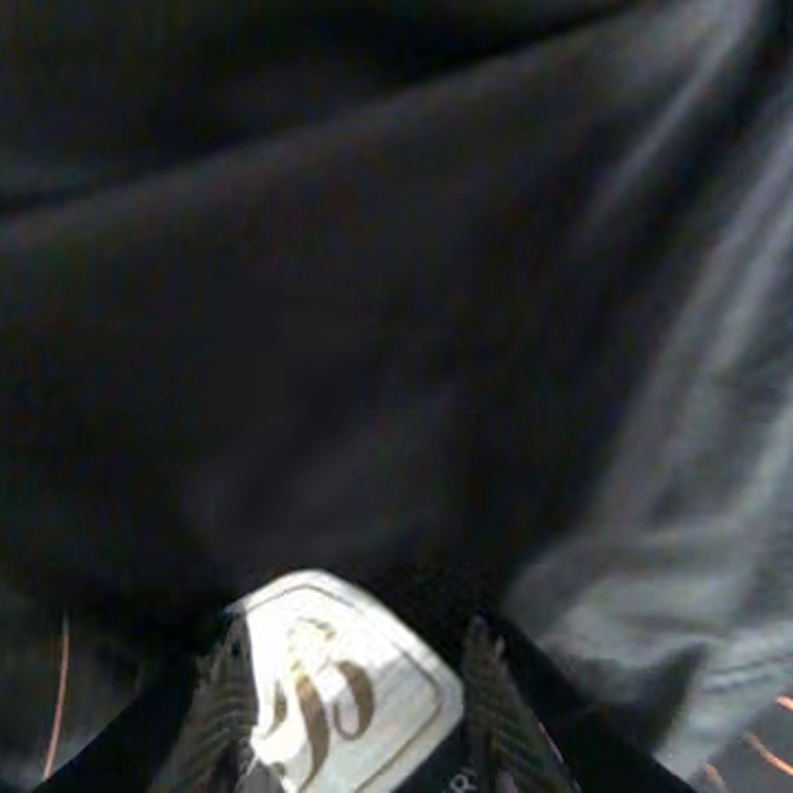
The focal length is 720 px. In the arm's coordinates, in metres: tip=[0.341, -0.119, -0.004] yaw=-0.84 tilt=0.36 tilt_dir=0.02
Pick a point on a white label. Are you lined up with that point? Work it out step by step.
White label: at (335, 694)
Where the gripper would land: (351, 648)
Offset right in the picture ≈ -0.002 m
Offset up in the picture ≈ -0.007 m
Picture right, in the arm's axes = (cos(yaw), sin(yaw)) = (cos(-0.84), sin(-0.84)) = (0.667, -0.745)
Picture up, in the arm's axes = (-sin(yaw), cos(yaw)) = (0.745, 0.667)
Move = offset right × picture right + offset up × picture up = -0.002 × (0.667, -0.745) + (-0.007) × (0.745, 0.667) = (-0.007, -0.003) m
New position = tip + move = (0.341, -0.119) + (-0.007, -0.003) = (0.334, -0.122) m
Distance to move = √((-0.007)² + (-0.003)²) = 0.008 m
Lined up (within 0.02 m)? 0.008 < 0.02, so yes
